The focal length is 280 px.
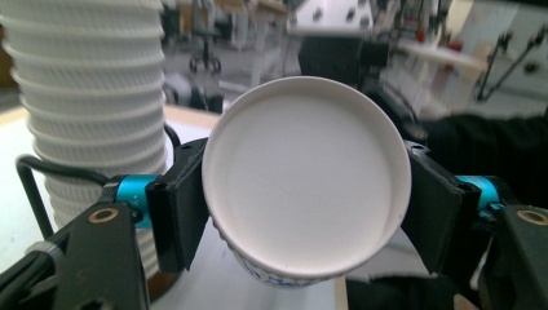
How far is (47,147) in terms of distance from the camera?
161 mm

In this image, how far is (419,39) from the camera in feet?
9.78

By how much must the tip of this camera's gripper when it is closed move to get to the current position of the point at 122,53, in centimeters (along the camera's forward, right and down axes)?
(3.5, -9.1, -6.2)

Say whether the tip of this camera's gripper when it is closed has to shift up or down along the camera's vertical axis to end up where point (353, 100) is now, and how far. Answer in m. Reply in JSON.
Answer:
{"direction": "up", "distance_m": 0.025}

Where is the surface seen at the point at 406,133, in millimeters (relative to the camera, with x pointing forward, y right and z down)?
(179, 84, -14)

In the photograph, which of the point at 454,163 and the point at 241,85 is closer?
the point at 454,163

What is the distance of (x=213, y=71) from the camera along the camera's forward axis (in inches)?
125.44

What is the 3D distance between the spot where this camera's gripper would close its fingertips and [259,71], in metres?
2.80

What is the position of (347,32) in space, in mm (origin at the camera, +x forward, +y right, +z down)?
(164, 43, -72)

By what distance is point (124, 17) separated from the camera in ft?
0.47

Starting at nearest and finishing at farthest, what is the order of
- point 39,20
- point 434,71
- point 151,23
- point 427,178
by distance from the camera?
point 427,178, point 39,20, point 151,23, point 434,71

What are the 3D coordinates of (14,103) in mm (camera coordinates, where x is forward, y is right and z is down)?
(1820, -1694, -333)

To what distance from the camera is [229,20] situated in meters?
4.29

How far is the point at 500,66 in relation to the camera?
7.552 ft

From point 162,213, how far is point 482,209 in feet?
0.26

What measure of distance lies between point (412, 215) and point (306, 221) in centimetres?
3.1

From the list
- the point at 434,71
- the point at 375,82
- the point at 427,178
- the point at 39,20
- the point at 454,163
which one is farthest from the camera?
the point at 434,71

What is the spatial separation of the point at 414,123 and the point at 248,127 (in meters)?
0.14

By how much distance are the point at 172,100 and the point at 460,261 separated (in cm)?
199.7

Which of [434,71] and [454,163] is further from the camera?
[434,71]

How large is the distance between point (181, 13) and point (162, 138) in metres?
4.54

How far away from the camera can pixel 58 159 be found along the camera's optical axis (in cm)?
16.2

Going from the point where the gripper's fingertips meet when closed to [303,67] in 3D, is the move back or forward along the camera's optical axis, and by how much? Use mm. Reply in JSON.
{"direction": "forward", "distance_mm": 79}

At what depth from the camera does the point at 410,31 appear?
2995 mm

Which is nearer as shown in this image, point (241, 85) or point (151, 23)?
point (151, 23)

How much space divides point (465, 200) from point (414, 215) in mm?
16

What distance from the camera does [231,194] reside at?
0.08 metres
